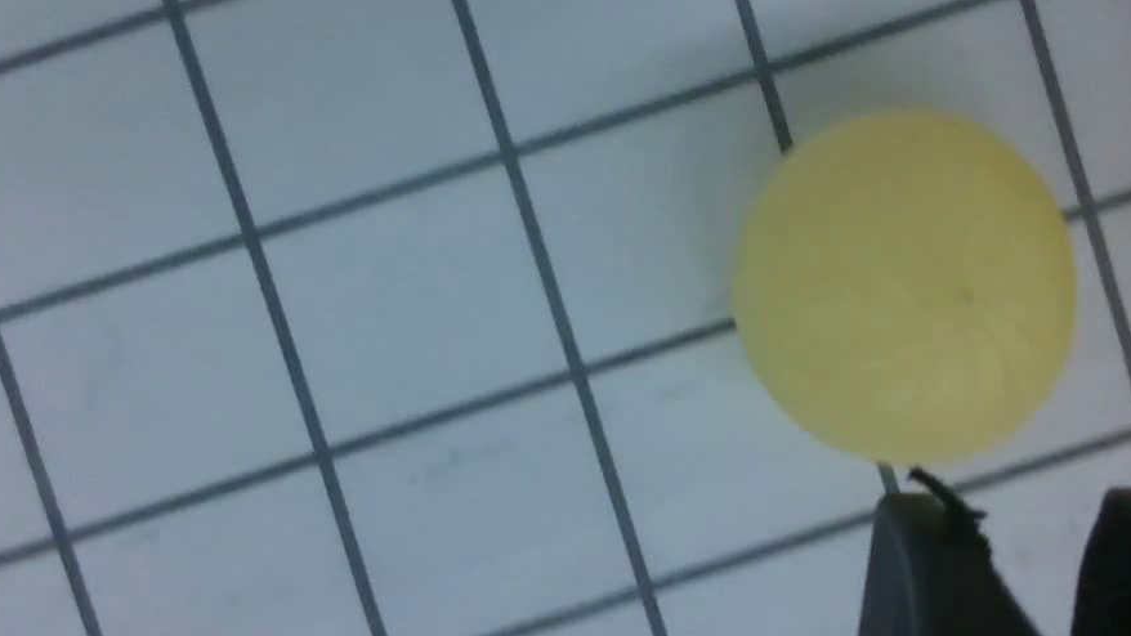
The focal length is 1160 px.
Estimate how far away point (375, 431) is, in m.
0.214
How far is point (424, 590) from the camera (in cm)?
21.4
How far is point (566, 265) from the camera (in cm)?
21.4
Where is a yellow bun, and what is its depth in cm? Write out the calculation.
Position in the image: (907, 278)
Edge pixels: (904, 111), (904, 462)
Size in pixels = 462 - 111 = 351 px
Actual size ≈ 5.7 cm
Depth = focal length · actual size / size in pixels = 1160 · 5.7 / 351 = 18.8 cm
